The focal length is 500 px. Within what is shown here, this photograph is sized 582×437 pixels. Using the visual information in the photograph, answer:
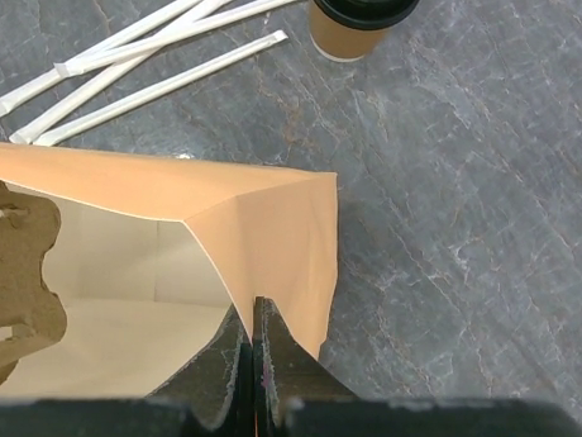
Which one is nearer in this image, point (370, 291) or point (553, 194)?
point (370, 291)

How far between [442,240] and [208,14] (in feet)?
0.95

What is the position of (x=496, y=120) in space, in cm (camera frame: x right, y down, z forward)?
(18.6, -8.8, 46.5)

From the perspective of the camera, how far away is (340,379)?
0.42 m

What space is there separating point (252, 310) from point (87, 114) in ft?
1.17

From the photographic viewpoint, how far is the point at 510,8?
18.97 inches

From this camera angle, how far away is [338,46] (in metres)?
0.42

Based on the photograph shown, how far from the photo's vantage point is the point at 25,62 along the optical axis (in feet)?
1.40

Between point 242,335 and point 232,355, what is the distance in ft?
0.04

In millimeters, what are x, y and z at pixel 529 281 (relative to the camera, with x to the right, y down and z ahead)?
(211, 57, 449)

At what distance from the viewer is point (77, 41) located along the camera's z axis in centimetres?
43.4

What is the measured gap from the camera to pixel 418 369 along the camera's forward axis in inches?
16.84

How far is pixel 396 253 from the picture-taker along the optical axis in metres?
0.44

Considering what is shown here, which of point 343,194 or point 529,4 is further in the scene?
point 529,4

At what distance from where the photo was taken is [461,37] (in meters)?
0.47

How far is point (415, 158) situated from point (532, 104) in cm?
12.3

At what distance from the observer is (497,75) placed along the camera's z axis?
0.47 meters

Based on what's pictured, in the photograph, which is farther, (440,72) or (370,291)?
(440,72)

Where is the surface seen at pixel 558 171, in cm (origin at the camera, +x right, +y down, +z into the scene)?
(24.3, -4.2, 46.5)

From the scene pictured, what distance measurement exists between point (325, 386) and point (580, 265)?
0.45m

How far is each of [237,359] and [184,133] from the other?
1.192 ft
